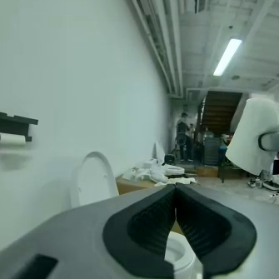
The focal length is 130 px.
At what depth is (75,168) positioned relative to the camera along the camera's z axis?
63.2cm

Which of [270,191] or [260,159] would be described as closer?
[260,159]

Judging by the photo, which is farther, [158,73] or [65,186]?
[158,73]

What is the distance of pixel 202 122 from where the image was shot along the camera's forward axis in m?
4.41

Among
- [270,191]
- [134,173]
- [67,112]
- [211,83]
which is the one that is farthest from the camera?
[211,83]

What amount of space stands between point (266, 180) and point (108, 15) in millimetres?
4205

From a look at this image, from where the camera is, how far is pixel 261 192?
1838mm

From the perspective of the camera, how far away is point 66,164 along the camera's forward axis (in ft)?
2.50

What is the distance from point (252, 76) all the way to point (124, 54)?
3.65 meters

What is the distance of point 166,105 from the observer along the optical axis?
388.6 cm

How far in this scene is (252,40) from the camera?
124.2 cm

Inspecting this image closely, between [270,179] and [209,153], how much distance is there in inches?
73.37

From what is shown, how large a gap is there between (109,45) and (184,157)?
3969mm

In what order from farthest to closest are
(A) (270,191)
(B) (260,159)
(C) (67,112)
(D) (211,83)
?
(D) (211,83)
(A) (270,191)
(C) (67,112)
(B) (260,159)

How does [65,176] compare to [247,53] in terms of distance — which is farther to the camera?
[247,53]

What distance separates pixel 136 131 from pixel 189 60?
2.22m

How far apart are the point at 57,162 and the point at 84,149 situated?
0.745ft

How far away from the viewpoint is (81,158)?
87.9 centimetres

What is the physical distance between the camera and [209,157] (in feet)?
11.15

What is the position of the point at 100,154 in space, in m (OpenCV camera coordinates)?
(-0.253, 0.098, 0.832)

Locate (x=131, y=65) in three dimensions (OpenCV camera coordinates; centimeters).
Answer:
(-12.7, -91.4, 142.5)

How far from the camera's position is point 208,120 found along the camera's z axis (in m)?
4.31

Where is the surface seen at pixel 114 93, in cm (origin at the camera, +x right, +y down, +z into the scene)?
(-25.4, -43.6, 118.7)
